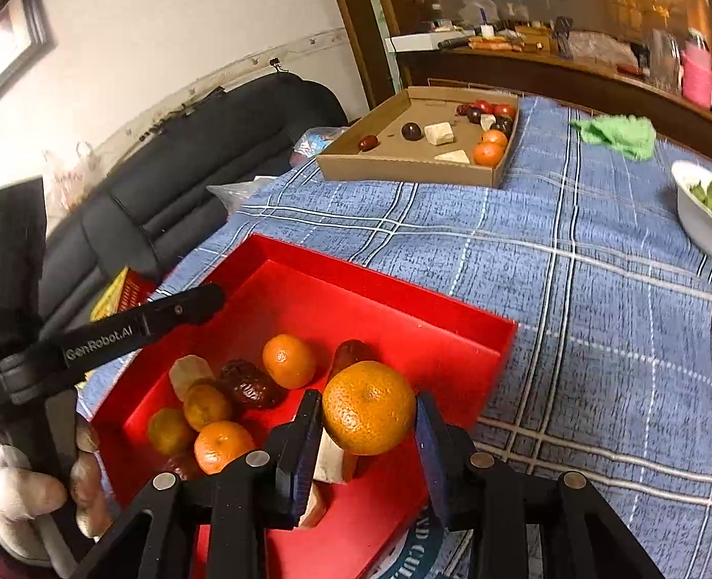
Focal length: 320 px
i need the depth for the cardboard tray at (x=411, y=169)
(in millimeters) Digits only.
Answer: 301
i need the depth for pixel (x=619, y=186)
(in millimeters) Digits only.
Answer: 256
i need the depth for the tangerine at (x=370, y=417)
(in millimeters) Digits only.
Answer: 98
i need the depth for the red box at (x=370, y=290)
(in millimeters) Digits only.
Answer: 220
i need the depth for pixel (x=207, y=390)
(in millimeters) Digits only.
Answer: 178
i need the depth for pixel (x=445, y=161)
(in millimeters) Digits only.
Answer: 279
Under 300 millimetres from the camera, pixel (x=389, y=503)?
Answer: Yes.
